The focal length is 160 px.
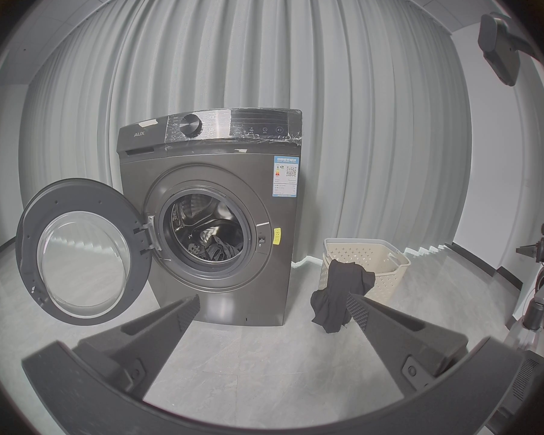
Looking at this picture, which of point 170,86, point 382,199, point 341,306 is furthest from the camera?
point 382,199

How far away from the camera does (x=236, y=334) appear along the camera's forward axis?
597mm

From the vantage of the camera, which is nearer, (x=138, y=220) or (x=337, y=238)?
(x=138, y=220)

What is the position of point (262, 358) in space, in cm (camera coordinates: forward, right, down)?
(49.3, -3.9, 56.9)

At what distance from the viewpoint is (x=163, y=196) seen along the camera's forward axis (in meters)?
0.44

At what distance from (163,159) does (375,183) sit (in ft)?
4.13

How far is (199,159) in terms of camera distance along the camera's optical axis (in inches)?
15.50

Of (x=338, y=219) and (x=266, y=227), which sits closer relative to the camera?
(x=266, y=227)

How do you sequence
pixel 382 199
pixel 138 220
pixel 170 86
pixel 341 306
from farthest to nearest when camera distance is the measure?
pixel 382 199, pixel 170 86, pixel 341 306, pixel 138 220

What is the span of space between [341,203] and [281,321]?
0.81 meters

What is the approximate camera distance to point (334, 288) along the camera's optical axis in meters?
0.55

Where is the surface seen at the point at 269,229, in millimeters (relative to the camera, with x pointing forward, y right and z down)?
(477, -7, 38)

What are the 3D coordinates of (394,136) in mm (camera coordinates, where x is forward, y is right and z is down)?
(893, 907, -599)

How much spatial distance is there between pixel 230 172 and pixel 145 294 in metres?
0.91

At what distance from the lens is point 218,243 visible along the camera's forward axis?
0.69 meters

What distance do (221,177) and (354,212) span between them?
0.98m

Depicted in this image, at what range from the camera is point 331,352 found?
1.677ft

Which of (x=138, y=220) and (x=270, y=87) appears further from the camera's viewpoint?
(x=270, y=87)

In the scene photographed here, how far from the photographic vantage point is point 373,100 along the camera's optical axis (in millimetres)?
792

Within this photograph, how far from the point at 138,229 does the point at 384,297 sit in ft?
3.42

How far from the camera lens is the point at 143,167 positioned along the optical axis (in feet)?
1.29

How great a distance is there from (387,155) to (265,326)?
4.345 feet

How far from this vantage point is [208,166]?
0.41 metres
